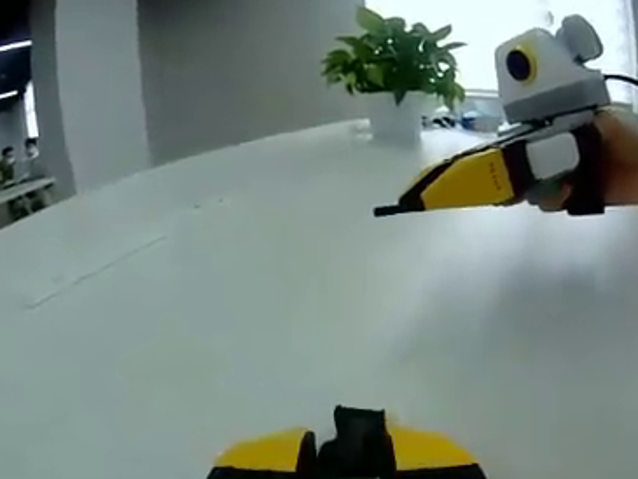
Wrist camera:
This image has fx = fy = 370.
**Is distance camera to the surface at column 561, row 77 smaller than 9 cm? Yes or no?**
No

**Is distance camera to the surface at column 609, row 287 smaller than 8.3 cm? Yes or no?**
No

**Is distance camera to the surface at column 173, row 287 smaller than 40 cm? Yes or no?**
Yes

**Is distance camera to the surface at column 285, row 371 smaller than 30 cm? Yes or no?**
Yes

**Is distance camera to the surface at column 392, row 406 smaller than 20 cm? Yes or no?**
Yes

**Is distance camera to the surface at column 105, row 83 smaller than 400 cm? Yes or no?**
Yes

